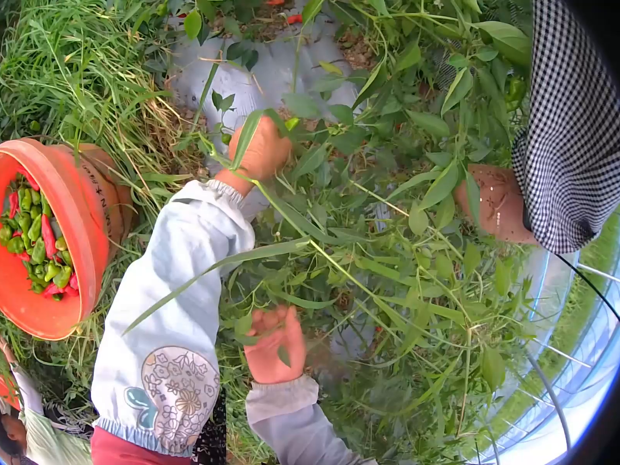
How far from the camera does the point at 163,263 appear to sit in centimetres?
18.0

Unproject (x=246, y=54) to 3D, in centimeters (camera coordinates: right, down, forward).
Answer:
(-11.7, -36.0, 36.9)

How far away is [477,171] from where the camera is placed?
8.95 inches

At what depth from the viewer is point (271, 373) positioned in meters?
0.268

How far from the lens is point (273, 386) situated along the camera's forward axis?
25.9 cm

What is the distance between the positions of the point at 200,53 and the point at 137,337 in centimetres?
53.4

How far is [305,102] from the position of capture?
0.643ft

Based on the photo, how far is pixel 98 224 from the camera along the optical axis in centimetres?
22.7

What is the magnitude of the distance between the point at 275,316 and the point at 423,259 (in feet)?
0.631

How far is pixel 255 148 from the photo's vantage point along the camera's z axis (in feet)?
0.911

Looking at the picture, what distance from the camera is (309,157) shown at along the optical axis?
23.0 centimetres

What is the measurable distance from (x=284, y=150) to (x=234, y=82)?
0.265 metres

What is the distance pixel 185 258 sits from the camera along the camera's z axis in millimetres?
196

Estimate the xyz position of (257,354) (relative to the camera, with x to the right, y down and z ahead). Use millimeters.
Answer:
(-69, 170, 293)

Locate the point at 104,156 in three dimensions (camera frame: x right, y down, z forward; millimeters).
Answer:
(-380, -146, 304)
